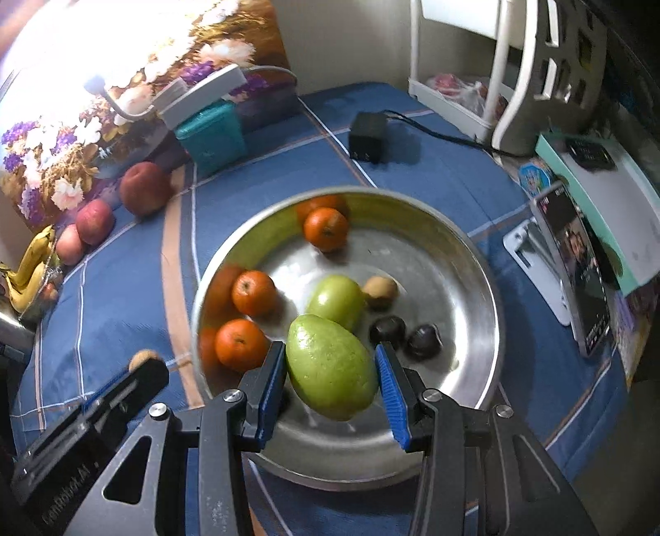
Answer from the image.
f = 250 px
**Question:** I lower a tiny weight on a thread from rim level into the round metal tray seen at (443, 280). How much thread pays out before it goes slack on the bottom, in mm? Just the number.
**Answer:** 31

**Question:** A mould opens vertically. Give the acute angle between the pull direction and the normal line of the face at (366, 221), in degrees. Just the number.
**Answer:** 47

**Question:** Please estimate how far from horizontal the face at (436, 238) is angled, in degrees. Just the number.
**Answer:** 58

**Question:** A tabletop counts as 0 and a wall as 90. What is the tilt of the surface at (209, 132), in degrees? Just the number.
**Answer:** 88

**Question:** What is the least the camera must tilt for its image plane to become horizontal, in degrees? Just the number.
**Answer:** 29

